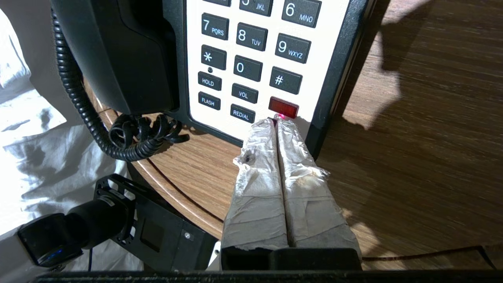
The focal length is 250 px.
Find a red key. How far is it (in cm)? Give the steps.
Pixel: (283, 107)
Edges: (269, 102), (296, 112)
Size in the image = sqrt((296 - 269)^2 + (112 - 102)^2) = 29 px
Real size: about 1.4 cm
Depth = focal length * real size / size in the image = 250 * 1.4 / 29 = 12.1 cm
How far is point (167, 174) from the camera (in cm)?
23.9
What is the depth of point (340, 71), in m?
0.10
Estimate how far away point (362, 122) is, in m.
0.14
